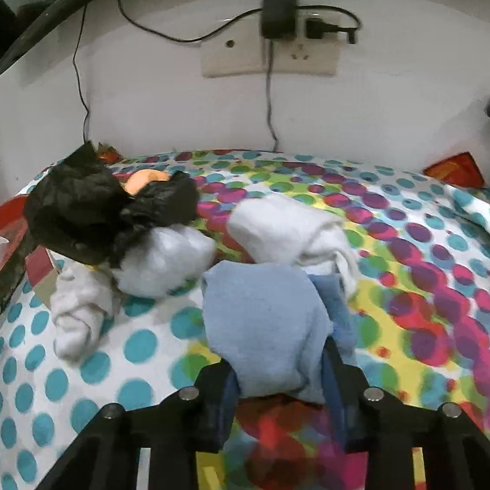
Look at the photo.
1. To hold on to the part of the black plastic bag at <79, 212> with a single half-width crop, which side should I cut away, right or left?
Right
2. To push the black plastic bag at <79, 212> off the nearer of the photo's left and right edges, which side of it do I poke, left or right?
Right
